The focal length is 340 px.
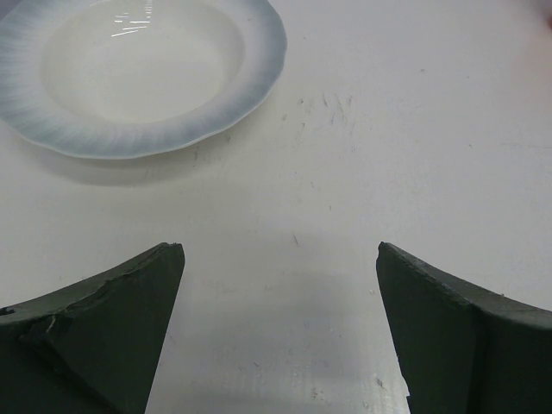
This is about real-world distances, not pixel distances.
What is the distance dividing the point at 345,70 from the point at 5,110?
0.249 metres

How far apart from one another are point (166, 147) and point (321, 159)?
0.108 m

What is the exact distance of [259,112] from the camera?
264 mm

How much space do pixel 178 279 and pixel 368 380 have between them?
0.113m

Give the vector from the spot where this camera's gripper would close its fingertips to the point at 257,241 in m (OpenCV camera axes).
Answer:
(-0.012, 0.001, 0.063)

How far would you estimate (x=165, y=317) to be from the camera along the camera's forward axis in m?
0.133

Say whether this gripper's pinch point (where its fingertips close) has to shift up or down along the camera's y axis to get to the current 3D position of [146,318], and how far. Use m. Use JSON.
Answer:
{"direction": "down", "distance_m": 0.019}

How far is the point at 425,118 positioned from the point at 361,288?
0.503 feet

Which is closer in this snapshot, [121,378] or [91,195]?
[121,378]

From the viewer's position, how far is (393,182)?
0.237 metres

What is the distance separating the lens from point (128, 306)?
3.99 inches

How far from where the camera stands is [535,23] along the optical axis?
0.338 metres

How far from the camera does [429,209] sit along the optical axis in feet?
0.748

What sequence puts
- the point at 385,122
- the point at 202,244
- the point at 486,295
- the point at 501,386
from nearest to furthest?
the point at 501,386 < the point at 486,295 < the point at 202,244 < the point at 385,122

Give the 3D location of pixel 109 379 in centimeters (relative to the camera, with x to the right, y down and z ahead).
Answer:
(-4.5, 4.6, 9.1)

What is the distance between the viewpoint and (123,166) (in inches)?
9.24

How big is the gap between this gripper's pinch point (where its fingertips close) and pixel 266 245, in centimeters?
6.2

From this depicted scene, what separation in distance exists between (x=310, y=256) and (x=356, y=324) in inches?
1.85

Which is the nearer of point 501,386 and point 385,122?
point 501,386

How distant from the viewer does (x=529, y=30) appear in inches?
13.08

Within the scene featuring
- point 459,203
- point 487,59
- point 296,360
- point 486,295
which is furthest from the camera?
point 487,59

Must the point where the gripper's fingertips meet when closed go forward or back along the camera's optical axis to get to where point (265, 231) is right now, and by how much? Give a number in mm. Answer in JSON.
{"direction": "forward", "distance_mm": 66}

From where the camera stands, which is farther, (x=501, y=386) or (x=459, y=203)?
(x=459, y=203)

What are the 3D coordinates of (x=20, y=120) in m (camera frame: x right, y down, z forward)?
(-0.155, -0.055, 0.202)

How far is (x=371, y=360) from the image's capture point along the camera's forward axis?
18.1 centimetres

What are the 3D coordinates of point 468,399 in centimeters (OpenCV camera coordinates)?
(4.4, 4.3, 7.6)

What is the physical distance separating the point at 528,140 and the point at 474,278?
5.31 inches
